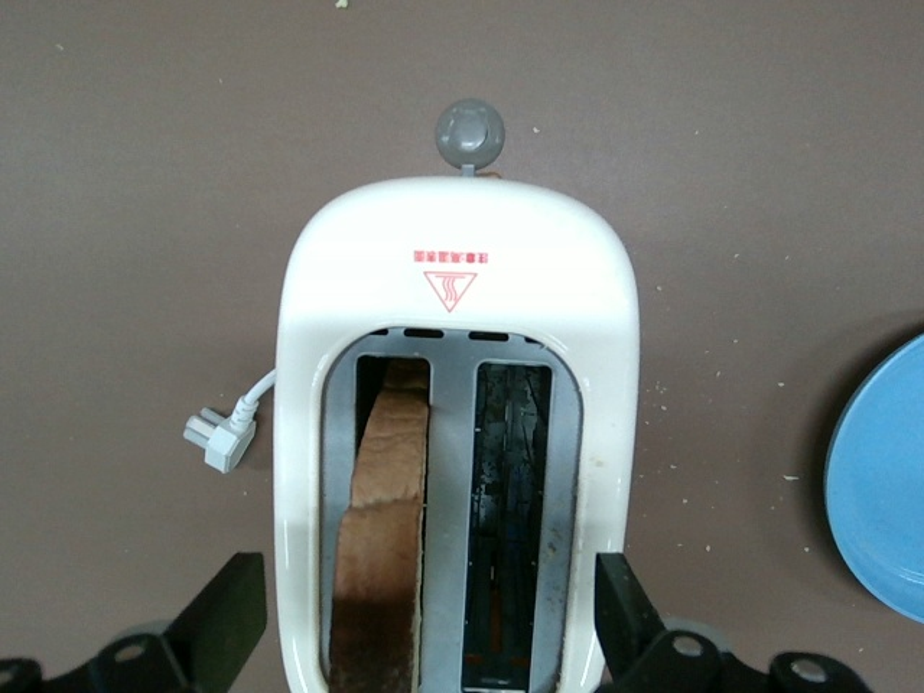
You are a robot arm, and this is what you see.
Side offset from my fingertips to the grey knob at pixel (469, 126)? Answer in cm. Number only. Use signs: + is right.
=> +1.1
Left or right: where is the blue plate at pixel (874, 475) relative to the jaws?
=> right
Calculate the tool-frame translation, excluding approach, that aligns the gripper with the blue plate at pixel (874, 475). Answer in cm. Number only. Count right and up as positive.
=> (+26.0, -2.9)
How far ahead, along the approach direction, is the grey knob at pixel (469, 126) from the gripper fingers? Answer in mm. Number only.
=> 39
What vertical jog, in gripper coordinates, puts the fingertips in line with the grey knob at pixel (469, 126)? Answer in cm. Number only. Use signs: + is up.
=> +13.7
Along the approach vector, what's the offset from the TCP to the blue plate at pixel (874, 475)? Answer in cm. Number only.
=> 17.5
